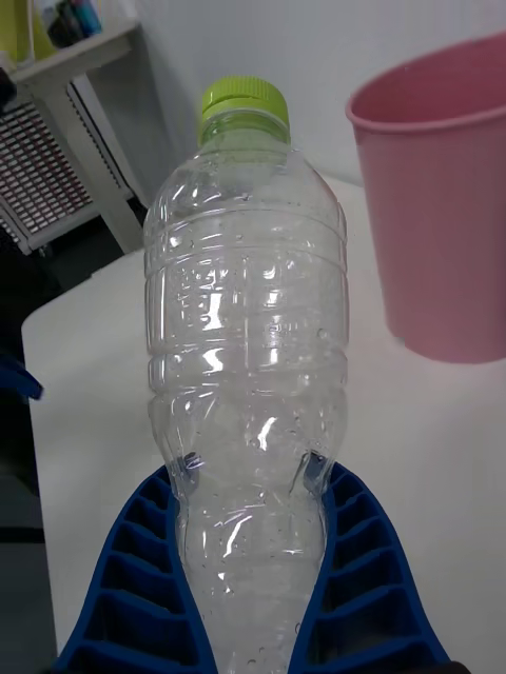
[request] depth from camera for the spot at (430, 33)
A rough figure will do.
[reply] ~17 inches
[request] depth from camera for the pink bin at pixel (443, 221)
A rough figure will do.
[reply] ~11 inches
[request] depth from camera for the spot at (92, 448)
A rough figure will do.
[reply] ~18 inches
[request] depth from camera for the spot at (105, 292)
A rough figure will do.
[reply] ~28 inches
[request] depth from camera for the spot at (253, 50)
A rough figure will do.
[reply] ~29 inches
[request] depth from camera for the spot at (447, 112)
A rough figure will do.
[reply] ~14 inches
